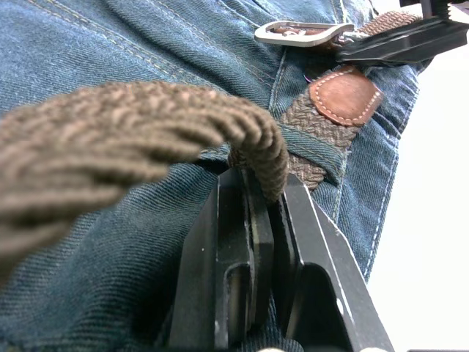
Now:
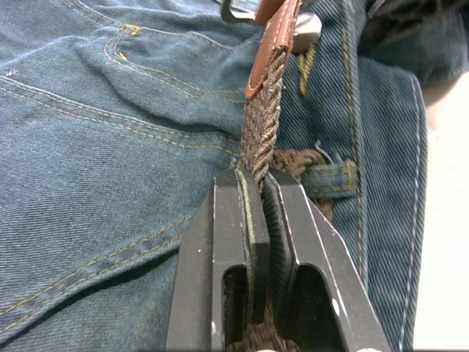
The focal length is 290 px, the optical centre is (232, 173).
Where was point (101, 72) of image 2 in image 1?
out of view
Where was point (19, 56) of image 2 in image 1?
out of view
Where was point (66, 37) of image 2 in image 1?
out of view
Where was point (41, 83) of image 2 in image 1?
out of view
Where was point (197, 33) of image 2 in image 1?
out of view
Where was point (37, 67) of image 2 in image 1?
out of view
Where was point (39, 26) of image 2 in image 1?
out of view
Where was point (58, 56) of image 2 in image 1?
out of view
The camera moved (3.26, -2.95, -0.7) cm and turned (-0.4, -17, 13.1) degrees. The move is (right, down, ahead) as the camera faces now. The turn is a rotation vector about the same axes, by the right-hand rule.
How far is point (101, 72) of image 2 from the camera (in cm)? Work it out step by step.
In image 1: out of view, so can't triangulate
Depth ≈ 17.8 cm
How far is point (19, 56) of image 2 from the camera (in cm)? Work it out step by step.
In image 1: out of view, so can't triangulate
Depth ≈ 19.4 cm
